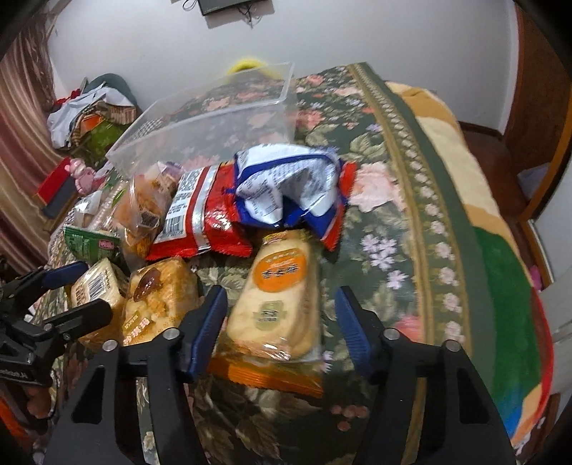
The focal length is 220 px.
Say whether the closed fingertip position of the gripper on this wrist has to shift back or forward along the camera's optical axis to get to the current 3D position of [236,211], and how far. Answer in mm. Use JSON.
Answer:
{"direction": "forward", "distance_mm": 22}

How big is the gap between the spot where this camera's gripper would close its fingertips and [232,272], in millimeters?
44

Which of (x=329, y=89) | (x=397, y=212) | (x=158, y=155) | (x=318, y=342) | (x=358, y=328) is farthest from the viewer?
(x=329, y=89)

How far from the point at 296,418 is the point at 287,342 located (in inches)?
1.84

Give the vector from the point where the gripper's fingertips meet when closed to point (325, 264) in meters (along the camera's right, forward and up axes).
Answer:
(0.029, 0.012, 0.019)

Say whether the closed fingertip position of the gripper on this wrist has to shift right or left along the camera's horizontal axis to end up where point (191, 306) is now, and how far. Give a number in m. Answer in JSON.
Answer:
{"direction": "left", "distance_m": 0.055}

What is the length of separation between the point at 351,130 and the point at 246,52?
1315 mm

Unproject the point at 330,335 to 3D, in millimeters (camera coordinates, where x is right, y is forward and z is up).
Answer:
(28, 109, -53)

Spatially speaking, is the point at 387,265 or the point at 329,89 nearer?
the point at 387,265

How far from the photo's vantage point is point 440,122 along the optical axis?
224mm

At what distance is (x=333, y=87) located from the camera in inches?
14.75

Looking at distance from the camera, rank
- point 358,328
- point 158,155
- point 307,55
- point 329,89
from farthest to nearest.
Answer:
point 307,55 > point 329,89 > point 158,155 > point 358,328

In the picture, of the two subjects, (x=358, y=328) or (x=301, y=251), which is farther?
(x=301, y=251)

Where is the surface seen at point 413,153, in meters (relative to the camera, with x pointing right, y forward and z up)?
(0.135, 0.181, 0.084)

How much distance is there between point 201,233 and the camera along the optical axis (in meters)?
0.15

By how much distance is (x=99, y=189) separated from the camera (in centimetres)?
32.7

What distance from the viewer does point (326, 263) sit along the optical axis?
142mm

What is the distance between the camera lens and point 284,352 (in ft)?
0.28

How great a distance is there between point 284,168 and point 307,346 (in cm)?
10.3

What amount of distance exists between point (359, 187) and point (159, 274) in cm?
16.4

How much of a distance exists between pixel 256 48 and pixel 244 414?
1.54 metres

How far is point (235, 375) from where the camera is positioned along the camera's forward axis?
83mm

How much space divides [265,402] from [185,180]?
186mm

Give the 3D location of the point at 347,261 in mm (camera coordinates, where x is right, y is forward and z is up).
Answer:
(44, 139, -16)

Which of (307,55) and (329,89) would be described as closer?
(329,89)

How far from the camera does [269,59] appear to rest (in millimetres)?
1048

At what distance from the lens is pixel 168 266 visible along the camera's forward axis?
13.1cm
